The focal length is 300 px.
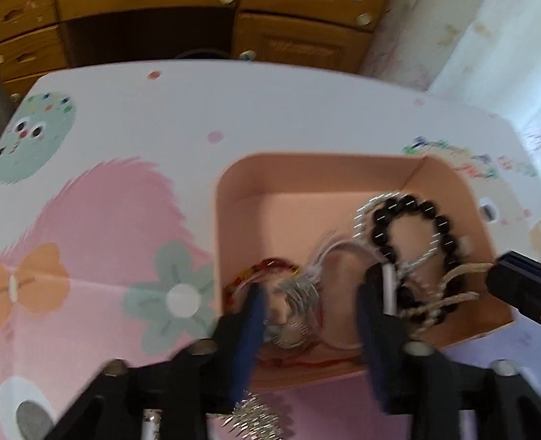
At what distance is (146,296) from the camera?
17.0cm

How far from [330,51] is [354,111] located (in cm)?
51.3

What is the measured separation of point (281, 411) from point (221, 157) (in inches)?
7.12

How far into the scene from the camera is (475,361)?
6.57 inches

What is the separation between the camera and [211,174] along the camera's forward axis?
0.708ft

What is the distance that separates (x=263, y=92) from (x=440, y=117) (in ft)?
0.671

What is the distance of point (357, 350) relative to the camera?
0.165 meters

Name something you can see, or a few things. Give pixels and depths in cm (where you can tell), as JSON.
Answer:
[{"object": "braided cord", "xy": [447, 301]}, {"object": "black bead bracelet", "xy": [428, 214]}, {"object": "silver chain", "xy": [255, 431]}, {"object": "patterned table", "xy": [113, 121], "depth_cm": 23.0}, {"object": "red cord bracelet", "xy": [267, 267]}, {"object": "pink box", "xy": [239, 175], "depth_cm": 17.6}]

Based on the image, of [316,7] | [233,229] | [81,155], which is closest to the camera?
[233,229]

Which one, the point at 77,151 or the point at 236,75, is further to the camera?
the point at 236,75

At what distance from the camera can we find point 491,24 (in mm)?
258

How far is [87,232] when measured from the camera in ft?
0.600

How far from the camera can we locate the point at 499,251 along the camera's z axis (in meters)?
0.215

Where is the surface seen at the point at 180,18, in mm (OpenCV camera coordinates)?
(-235, -487, 586)

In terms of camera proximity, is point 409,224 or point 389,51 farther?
point 389,51

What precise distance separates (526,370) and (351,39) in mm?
746

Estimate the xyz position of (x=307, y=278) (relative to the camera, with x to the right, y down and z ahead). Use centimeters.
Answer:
(1.9, 3.1, 15.5)

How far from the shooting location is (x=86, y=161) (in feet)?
0.683
